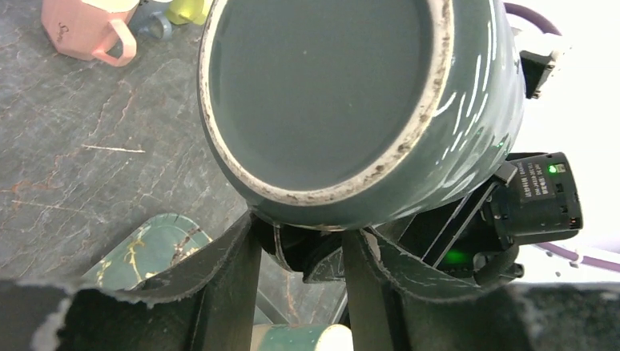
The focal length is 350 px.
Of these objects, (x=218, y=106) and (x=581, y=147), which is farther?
(x=581, y=147)

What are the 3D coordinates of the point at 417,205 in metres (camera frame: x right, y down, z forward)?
(0.030, 0.008, 0.098)

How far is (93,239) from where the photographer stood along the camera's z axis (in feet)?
1.195

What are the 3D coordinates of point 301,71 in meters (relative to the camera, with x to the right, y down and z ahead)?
(-0.002, -0.030, 0.099)

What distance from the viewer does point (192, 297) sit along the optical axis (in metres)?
0.061

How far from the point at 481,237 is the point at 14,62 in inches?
19.83

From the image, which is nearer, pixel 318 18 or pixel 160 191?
pixel 318 18

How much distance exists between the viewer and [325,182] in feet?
0.304

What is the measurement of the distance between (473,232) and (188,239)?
12.75 inches

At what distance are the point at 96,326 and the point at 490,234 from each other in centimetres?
29.4

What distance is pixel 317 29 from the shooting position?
0.096 metres

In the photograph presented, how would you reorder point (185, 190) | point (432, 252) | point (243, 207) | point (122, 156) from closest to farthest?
1. point (432, 252)
2. point (122, 156)
3. point (185, 190)
4. point (243, 207)

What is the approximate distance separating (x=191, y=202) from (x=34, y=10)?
294 mm

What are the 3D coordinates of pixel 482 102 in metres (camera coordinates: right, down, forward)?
(0.041, -0.017, 0.082)

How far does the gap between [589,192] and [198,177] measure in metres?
0.656

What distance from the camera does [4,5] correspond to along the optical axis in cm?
38.5

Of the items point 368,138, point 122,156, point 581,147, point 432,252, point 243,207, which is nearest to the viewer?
point 368,138

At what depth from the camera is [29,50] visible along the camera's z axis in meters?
0.386

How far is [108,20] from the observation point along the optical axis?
1.177 ft

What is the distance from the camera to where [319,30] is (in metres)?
0.096

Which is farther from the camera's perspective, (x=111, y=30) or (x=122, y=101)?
(x=122, y=101)

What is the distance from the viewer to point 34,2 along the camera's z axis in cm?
40.8

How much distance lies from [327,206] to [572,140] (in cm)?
65.3
